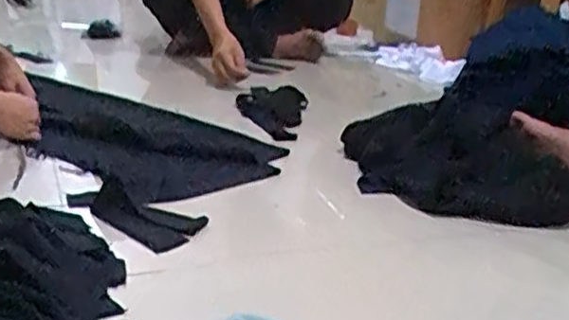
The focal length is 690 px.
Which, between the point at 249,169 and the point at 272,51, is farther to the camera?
the point at 272,51

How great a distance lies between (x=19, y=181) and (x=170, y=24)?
137.4 cm

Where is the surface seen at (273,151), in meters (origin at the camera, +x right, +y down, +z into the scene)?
(-0.021, -0.017, 1.325)

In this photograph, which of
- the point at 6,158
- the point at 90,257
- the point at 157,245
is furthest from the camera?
the point at 6,158

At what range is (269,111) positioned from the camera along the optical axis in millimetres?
1707

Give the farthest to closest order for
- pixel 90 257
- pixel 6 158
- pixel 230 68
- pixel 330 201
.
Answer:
pixel 330 201, pixel 230 68, pixel 6 158, pixel 90 257

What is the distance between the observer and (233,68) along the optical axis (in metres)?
1.90

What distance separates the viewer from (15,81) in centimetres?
139.7

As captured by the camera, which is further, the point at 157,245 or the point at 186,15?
the point at 186,15

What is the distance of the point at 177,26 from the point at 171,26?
48 millimetres

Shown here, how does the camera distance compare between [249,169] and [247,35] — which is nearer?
[249,169]

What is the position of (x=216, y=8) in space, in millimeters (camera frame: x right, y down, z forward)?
(-205, -457, 2095)

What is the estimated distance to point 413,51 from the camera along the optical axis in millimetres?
2615

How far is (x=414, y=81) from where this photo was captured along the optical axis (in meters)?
2.44

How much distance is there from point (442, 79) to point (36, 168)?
1.50 m

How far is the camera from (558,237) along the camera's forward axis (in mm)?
995

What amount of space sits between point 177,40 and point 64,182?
1.26 m

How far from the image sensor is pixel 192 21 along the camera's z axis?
226.8 centimetres

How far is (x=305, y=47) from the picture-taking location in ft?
8.05

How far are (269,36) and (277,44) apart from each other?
0.164 ft

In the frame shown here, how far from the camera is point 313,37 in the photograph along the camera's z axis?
2.47 metres

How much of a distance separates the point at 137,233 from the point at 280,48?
161.7cm

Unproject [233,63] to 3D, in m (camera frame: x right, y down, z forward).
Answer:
(-0.138, -0.263, 1.888)
